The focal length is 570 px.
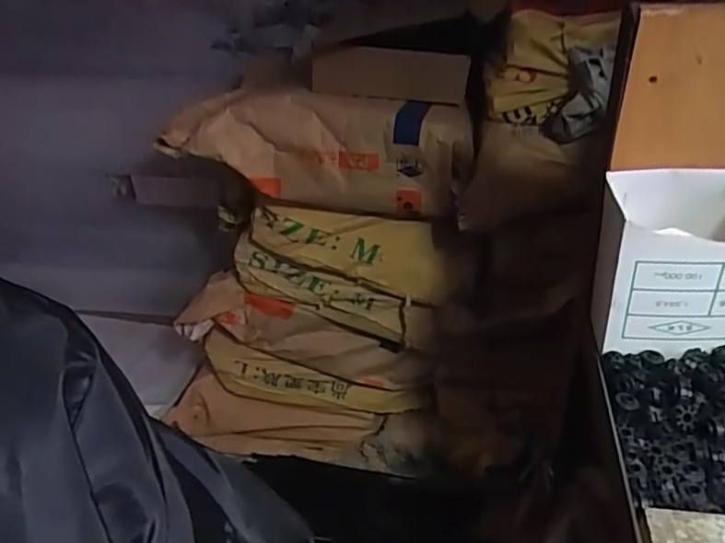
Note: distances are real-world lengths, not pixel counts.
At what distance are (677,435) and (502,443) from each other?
2.458 feet

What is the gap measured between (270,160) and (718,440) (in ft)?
2.523

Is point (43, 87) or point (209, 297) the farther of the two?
point (43, 87)

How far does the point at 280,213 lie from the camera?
107.7 centimetres

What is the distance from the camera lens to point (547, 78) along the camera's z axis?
86.8 cm

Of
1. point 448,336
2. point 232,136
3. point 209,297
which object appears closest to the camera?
point 232,136

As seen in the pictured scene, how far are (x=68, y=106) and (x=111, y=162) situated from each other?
0.168 meters

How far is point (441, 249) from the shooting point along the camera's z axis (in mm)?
997

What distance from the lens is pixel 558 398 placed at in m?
1.132

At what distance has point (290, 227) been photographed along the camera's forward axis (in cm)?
105.2

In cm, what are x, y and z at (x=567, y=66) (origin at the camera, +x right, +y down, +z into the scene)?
(30.5, -30.4, 82.4)

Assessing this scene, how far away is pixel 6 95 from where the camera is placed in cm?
159.2

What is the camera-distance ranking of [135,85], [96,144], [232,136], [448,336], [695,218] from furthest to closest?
[96,144] → [135,85] → [448,336] → [232,136] → [695,218]

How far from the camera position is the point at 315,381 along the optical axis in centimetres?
129.1

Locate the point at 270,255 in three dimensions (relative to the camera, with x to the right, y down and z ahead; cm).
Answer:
(-17.8, -3.2, 113.3)

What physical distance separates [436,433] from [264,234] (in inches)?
22.06

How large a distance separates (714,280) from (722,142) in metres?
0.124

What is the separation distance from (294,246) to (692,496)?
79.6 cm

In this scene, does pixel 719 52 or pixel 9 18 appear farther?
pixel 9 18

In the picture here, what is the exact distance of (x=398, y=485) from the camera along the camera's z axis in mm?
1309

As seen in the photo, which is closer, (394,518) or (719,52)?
(719,52)

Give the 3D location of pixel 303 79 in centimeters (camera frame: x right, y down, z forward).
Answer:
(-10.4, -34.5, 103.6)

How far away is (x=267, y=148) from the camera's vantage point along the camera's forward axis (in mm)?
960
